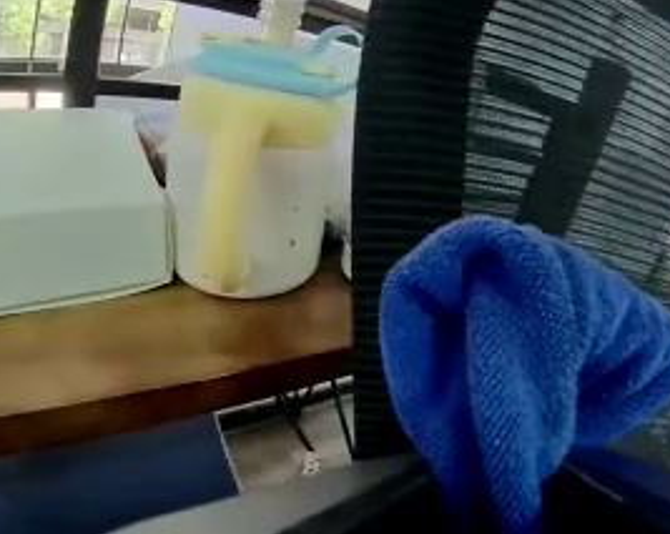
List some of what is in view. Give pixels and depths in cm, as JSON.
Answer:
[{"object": "cloth", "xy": [528, 362], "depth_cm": 7.0}]

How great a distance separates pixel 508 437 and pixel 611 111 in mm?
115

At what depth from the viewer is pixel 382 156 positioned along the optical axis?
0.120 meters

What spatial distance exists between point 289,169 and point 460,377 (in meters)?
0.204

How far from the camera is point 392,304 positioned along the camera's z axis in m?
0.082

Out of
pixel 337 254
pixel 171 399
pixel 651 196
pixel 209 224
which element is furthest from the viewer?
pixel 337 254

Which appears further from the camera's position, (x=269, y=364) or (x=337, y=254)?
(x=337, y=254)

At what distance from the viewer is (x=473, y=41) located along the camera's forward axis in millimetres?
109

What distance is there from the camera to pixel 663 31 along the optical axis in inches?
3.58

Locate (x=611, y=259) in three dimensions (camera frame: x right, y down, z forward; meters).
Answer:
(0.096, -0.003, 0.110)

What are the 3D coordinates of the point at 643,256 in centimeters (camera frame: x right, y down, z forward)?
(11.1, -0.4, 10.7)

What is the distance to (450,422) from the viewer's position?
2.95 inches

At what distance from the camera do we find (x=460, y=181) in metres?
0.115

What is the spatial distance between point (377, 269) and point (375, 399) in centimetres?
4.0

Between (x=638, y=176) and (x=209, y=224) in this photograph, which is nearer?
(x=638, y=176)

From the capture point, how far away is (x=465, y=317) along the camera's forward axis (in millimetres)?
77

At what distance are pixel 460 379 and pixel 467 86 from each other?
3.63 inches

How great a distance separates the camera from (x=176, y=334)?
24.7cm
